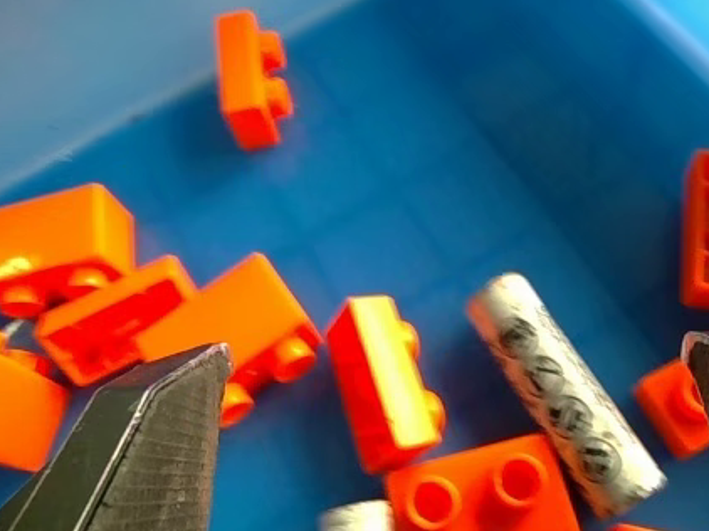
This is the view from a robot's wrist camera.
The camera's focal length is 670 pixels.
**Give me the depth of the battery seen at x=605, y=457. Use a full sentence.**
The scene depth at the battery seen at x=605, y=457 is 0.113 meters.

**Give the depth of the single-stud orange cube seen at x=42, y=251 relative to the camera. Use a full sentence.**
In camera coordinates, the single-stud orange cube seen at x=42, y=251 has a depth of 0.142 meters.

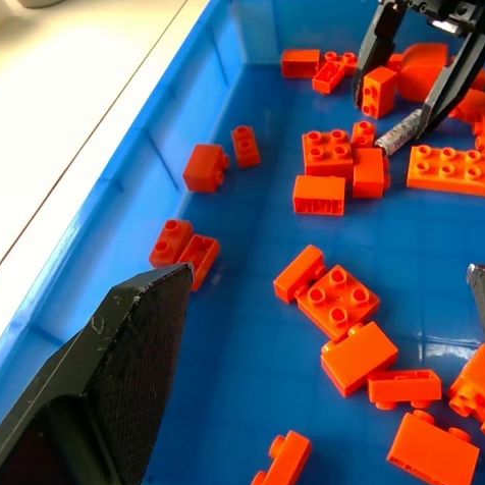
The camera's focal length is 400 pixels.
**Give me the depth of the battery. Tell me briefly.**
The scene depth at the battery is 0.259 meters.

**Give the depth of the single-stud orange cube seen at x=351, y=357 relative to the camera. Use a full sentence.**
In camera coordinates, the single-stud orange cube seen at x=351, y=357 has a depth of 0.179 meters.

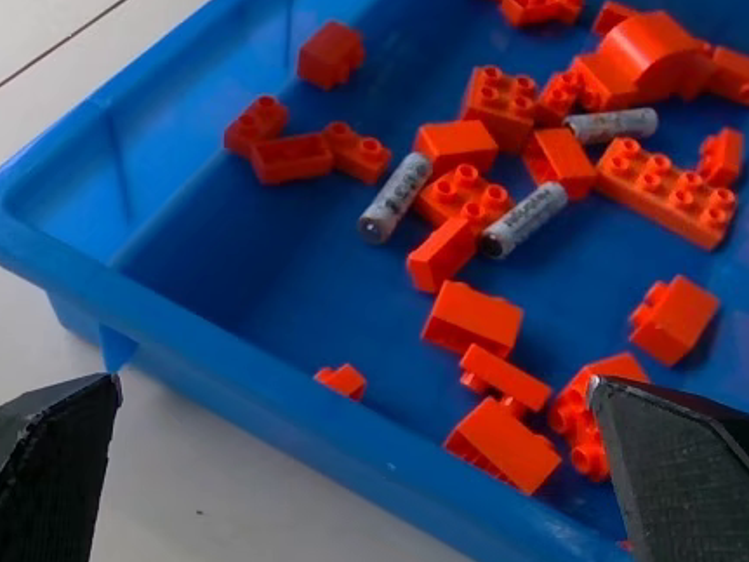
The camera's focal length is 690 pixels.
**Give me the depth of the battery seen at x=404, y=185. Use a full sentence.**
The scene depth at the battery seen at x=404, y=185 is 0.268 meters.

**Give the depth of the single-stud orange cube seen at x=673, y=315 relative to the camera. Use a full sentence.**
In camera coordinates, the single-stud orange cube seen at x=673, y=315 has a depth of 0.249 meters.

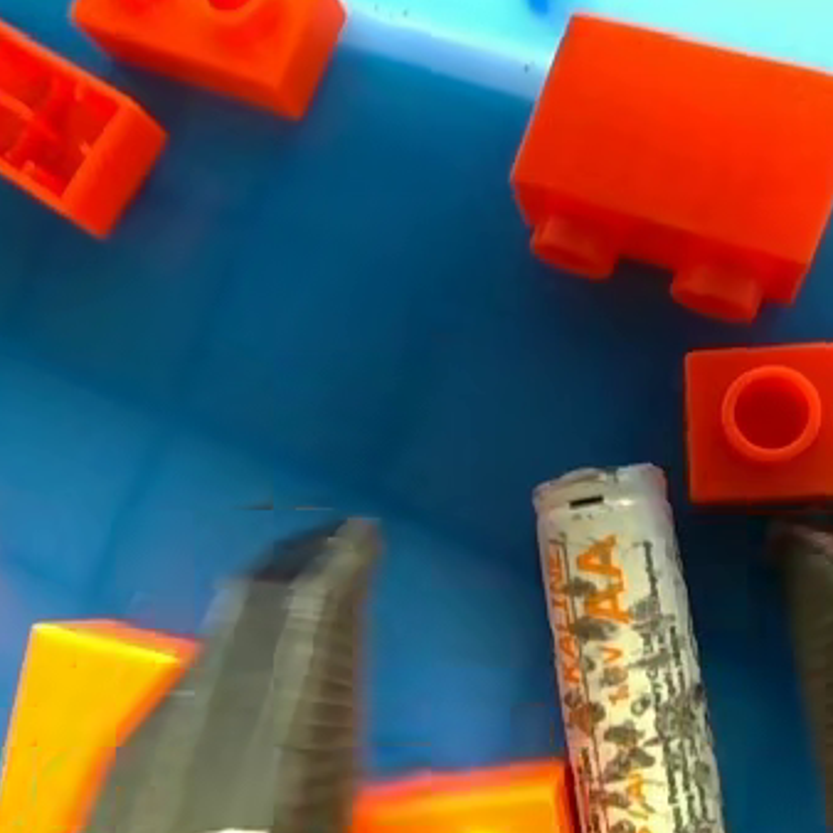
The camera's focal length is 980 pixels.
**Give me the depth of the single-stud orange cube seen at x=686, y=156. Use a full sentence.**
The scene depth at the single-stud orange cube seen at x=686, y=156 is 0.100 meters.

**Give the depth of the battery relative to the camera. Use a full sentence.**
In camera coordinates, the battery has a depth of 0.100 meters.

